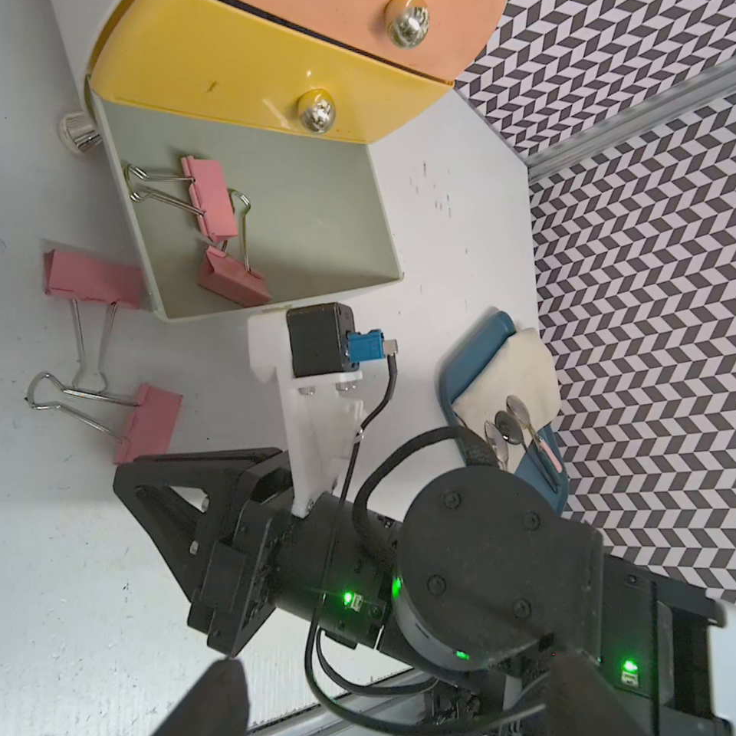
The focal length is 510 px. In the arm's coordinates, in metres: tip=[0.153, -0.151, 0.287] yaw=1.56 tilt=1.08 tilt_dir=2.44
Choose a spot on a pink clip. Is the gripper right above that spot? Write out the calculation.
Pink clip: at (204, 169)
Spot straight below the gripper: (371, 668)
Error right in the picture ~ 0.087 m, after correcting for the viewing angle (in raw pixels, the point is left of the landing spot)
Error up in the picture ~ 0.259 m
Picture right, in the arm's axes = (cos(yaw), sin(yaw)) = (cos(1.56), sin(1.56)) = (0.011, 1.000)
Picture up, in the arm's axes = (-sin(yaw), cos(yaw)) = (-1.000, 0.011)
Move = error right * picture right + error up * picture up = 0.087 * (0.011, 1.000) + 0.259 * (-1.000, 0.011) = (-0.258, 0.090) m
Goal = tip + move = (0.153, -0.151) + (-0.258, 0.090) = (-0.105, -0.061) m
Distance to move = sqrt((-0.258)**2 + 0.090**2) = 0.273 m
Lined up (within 0.02 m)? 0.273 >= 0.02, so no
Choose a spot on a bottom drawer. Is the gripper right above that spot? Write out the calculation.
Bottom drawer: at (322, 253)
Spot straight below the gripper: (371, 668)
Error right in the picture ~ 0.188 m, after correcting for the viewing angle (in raw pixels, the point is left of the landing spot)
Error up in the picture ~ 0.230 m
Picture right, in the arm's axes = (cos(yaw), sin(yaw)) = (cos(1.56), sin(1.56)) = (0.011, 1.000)
Picture up, in the arm's axes = (-sin(yaw), cos(yaw)) = (-1.000, 0.011)
Move = error right * picture right + error up * picture up = 0.188 * (0.011, 1.000) + 0.230 * (-1.000, 0.011) = (-0.228, 0.191) m
Goal = tip + move = (0.153, -0.151) + (-0.228, 0.191) = (-0.075, 0.040) m
Distance to move = sqrt((-0.228)**2 + 0.191**2) = 0.297 m
Lined up (within 0.02 m)? 0.297 >= 0.02, so no
